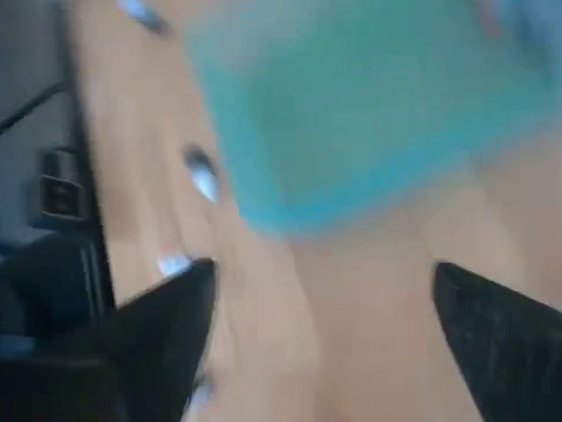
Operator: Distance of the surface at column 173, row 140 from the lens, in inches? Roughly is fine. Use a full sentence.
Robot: The surface at column 173, row 140 is at a depth of 15 inches.
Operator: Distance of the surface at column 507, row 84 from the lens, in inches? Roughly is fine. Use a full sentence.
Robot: The surface at column 507, row 84 is at a depth of 10 inches.
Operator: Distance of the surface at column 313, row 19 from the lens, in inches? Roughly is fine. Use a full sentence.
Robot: The surface at column 313, row 19 is at a depth of 13 inches.
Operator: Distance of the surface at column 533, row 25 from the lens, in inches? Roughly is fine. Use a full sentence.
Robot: The surface at column 533, row 25 is at a depth of 10 inches.
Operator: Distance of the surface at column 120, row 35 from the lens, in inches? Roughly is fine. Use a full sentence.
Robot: The surface at column 120, row 35 is at a depth of 18 inches.
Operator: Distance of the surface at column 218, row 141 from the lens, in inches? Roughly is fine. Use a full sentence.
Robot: The surface at column 218, row 141 is at a depth of 14 inches.
